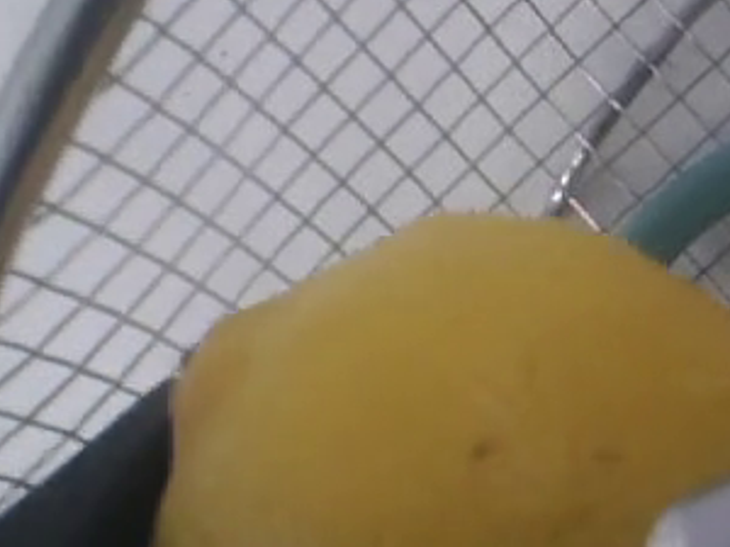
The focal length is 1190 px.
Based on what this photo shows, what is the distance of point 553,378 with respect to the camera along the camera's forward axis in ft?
0.278

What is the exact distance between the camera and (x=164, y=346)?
18.0 centimetres

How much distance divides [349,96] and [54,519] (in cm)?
8.1

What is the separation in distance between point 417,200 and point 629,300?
73 mm

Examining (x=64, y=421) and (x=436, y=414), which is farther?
(x=64, y=421)

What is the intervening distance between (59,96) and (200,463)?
32mm

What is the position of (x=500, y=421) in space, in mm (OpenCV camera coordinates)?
(9, 10, 83)

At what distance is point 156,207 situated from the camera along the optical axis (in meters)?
0.179

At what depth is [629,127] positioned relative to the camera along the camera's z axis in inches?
6.44

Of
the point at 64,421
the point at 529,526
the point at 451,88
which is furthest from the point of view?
the point at 64,421

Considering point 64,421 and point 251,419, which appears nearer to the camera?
point 251,419

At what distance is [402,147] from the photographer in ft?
0.528

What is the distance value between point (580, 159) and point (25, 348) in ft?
0.276

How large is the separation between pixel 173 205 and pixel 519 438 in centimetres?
10.4

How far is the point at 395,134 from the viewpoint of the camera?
160 mm

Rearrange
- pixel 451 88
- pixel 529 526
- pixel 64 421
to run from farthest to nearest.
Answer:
pixel 64 421 → pixel 451 88 → pixel 529 526

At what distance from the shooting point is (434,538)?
0.080 m

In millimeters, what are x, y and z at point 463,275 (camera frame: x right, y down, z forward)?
(8, 0, 93)

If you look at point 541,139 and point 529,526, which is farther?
point 541,139

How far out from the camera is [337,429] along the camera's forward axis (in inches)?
3.39

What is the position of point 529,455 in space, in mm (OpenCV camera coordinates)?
(11, 12, 82)

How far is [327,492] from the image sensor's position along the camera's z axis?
0.084m
